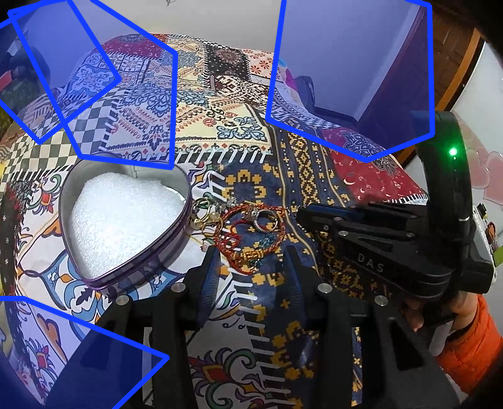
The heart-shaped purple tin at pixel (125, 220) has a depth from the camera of 4.0 inches.
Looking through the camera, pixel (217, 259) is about 4.4 inches away.
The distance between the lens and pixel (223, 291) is 4.6 inches.
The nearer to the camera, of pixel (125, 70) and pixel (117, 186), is pixel (117, 186).
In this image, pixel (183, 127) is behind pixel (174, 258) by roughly 1.8 inches.
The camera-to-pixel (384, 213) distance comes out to 5.7 inches.
